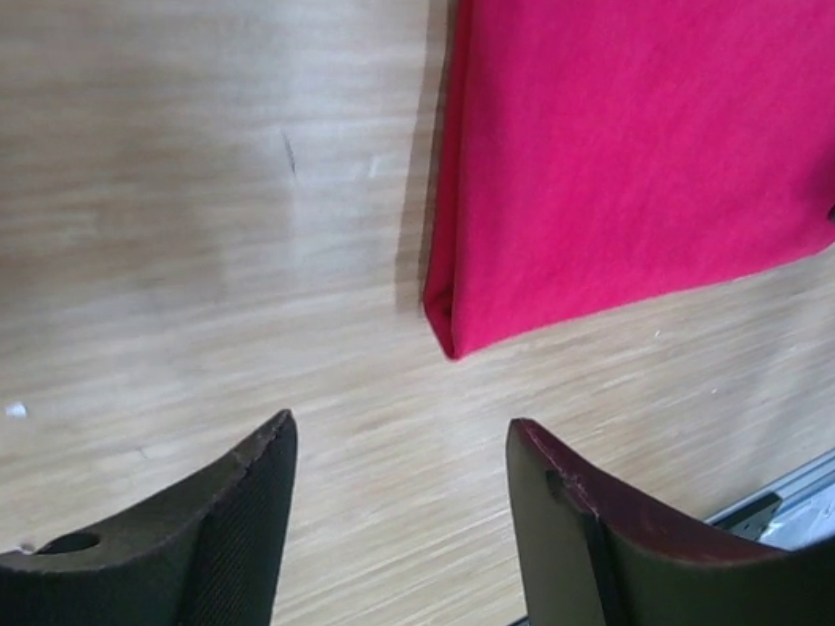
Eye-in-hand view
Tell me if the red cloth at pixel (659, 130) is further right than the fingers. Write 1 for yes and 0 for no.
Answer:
1
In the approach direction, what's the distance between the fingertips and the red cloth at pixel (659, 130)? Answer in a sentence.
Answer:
That'd be 4.4 inches.
